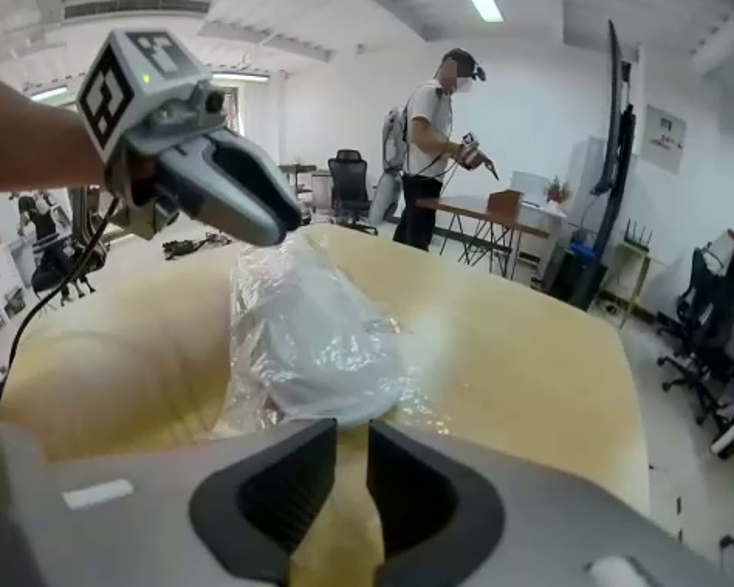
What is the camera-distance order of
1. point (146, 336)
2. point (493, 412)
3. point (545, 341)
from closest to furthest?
point (493, 412) < point (146, 336) < point (545, 341)

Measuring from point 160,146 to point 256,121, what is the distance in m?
5.702

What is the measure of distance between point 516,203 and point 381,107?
298.5cm

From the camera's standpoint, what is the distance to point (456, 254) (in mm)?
2701

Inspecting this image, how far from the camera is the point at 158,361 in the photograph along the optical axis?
149 millimetres

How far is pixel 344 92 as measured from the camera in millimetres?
3178

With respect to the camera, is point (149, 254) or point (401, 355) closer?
point (401, 355)

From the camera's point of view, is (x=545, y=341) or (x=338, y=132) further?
(x=338, y=132)

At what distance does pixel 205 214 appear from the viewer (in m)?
0.142

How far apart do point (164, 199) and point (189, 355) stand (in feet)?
0.427

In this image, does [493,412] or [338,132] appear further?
[338,132]

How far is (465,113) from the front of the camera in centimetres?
238.1

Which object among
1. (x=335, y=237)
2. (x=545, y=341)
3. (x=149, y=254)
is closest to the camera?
(x=545, y=341)

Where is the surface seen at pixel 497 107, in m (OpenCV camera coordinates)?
(1.523, -2.158, 2.139)

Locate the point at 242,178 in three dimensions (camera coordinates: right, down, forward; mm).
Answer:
(-107, -101, 179)

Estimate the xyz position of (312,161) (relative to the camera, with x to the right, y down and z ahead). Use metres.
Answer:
(-1.018, -2.510, 4.077)

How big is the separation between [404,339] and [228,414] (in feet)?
0.495

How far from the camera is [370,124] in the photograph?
3156 mm

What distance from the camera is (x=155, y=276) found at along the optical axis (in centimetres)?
27.4

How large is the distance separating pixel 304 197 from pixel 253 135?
1.902 m

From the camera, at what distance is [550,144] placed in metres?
1.967

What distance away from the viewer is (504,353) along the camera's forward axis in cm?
19.7

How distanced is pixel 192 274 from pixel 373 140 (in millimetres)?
3752
